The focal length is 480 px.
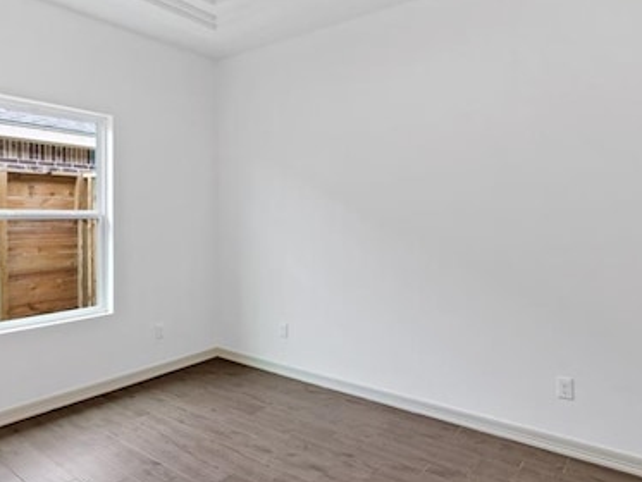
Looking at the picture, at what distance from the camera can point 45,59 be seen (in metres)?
2.92

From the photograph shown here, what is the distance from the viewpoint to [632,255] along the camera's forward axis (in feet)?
8.64

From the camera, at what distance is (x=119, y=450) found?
2.58 m

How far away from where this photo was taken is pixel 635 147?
8.52ft

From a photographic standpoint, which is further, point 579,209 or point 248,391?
point 248,391

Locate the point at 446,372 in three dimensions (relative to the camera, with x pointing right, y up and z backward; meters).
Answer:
(0.77, -0.82, -3.20)

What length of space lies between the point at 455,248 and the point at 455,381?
0.83 m

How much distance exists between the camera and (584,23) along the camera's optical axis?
2691 millimetres

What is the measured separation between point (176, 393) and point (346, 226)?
5.71 feet

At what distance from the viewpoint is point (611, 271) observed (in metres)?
2.68

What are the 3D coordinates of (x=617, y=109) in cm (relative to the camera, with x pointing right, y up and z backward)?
(148, 67, -263)

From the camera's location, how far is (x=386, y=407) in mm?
3392

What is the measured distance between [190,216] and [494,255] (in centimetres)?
241

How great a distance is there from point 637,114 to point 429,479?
6.81 ft

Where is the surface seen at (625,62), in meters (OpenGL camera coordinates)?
(1.51, 0.90, -2.61)

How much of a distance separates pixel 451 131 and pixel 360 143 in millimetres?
644

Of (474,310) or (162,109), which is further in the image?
(162,109)

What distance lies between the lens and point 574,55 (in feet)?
8.94

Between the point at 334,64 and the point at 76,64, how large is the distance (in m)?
1.84

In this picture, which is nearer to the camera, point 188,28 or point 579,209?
point 579,209

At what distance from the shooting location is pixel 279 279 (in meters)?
3.94
